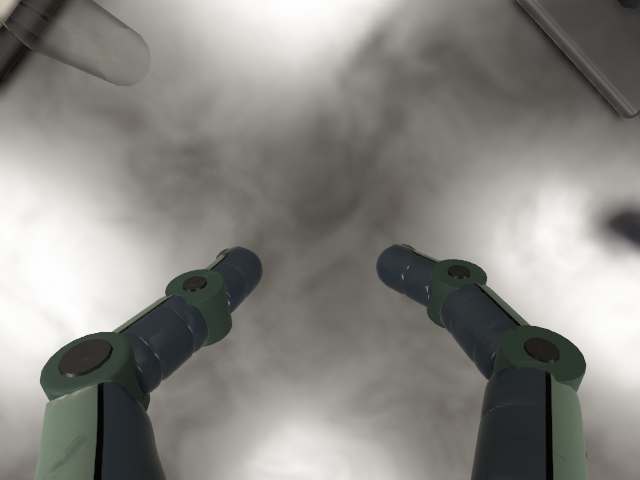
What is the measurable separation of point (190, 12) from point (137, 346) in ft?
0.66

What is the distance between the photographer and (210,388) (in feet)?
0.79

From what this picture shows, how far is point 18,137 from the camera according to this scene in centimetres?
21.6

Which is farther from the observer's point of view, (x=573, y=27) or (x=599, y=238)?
(x=599, y=238)

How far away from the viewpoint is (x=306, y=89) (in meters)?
0.21

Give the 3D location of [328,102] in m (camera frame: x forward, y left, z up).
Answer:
(0.209, -0.005, 0.075)

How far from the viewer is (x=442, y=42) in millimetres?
202

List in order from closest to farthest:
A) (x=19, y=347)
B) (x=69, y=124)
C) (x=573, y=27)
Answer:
(x=573, y=27)
(x=69, y=124)
(x=19, y=347)

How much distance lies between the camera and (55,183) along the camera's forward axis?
0.22 m

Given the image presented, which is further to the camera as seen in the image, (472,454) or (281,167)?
(472,454)

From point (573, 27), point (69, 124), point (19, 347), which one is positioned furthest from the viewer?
point (19, 347)

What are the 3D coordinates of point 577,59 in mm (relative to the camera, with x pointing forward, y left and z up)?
(197, -132, 93)

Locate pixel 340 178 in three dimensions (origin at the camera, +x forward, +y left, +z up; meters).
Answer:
(0.216, -0.012, 0.035)

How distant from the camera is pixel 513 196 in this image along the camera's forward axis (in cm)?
21.5

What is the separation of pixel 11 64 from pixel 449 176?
244 millimetres

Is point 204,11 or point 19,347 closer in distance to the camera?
point 204,11

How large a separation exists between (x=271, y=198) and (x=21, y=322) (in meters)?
0.17

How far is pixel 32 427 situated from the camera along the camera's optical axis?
24.7cm

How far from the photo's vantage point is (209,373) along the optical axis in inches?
9.37

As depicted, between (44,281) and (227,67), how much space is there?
16.6 centimetres

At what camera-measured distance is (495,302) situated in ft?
0.22

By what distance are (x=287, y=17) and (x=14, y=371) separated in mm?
268

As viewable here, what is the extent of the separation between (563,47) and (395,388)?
0.688ft
